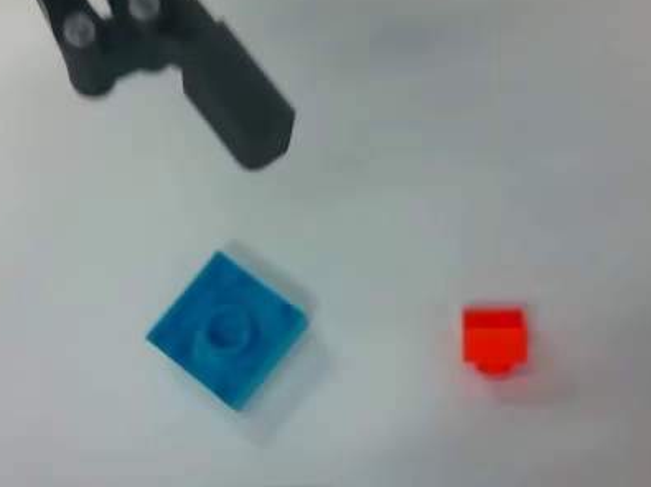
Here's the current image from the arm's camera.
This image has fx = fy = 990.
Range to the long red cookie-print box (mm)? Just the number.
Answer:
Not in view.
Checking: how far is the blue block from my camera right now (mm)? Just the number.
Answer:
263
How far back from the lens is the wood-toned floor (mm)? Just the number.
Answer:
Wood-toned floor not visible.
